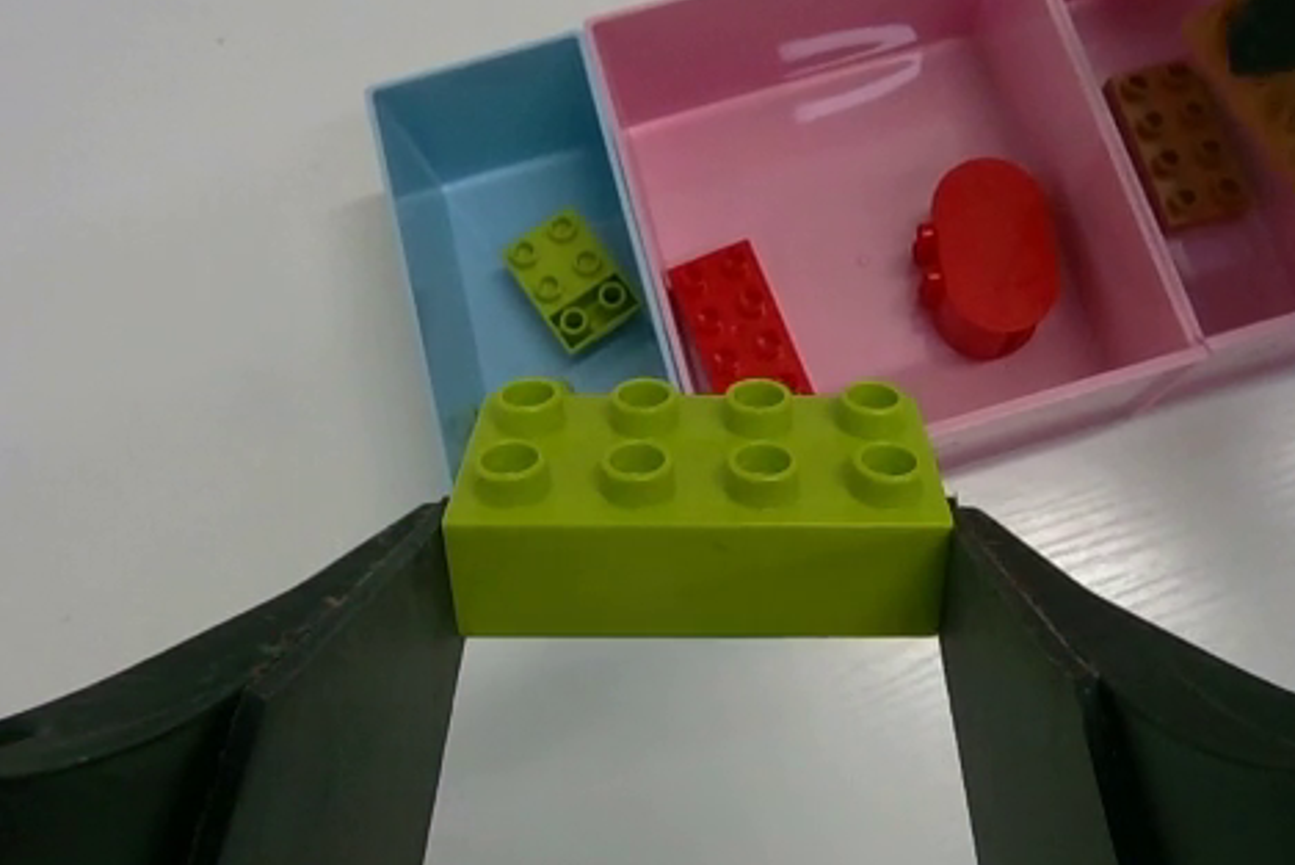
Should a person facing the camera turn left to look at the orange lego at x=1166, y=114? Format: JSON
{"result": "yes"}
Is the horizontal gap from the orange lego at x=1166, y=114 to the left edge bigger than half the image width? Format: JSON
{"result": "yes"}
Rotate this image 180 degrees: would the yellow-green lego at x=644, y=509 then appear lower than the orange lego at x=1166, y=114? Format: JSON
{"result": "no"}
